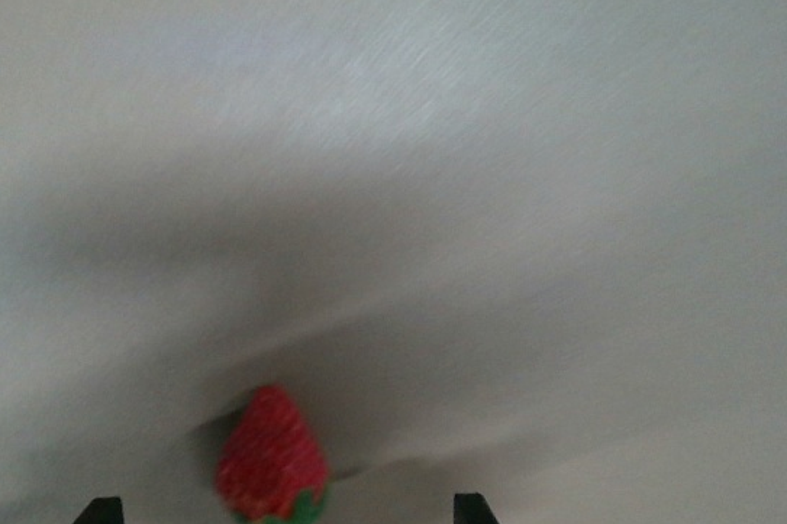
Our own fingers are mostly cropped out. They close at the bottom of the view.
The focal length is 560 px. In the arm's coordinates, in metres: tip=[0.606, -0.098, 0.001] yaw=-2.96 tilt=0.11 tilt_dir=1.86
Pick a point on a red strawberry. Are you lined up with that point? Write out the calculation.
Red strawberry: pixel (273, 472)
Spot straight below the gripper: (289, 504)
Gap right in the image: about -0.004 m
Gap up in the image: about 0.019 m
Image right, in the arm's axes = (cos(yaw), sin(yaw)) = (cos(-2.96), sin(-2.96)) = (-0.984, -0.181)
Image up, in the arm's axes = (-sin(yaw), cos(yaw)) = (0.181, -0.984)
Move = gap right * image right + gap up * image up = -0.004 * (-0.984, -0.181) + 0.019 * (0.181, -0.984) = (0.007, -0.018) m
New position = tip + move = (0.606, -0.098) + (0.007, -0.018) = (0.613, -0.116) m
Distance to move = sqrt(0.007^2 + (-0.018)^2) = 0.019 m
Lined up (within 0.02 m)? 0.019 < 0.02, so yes
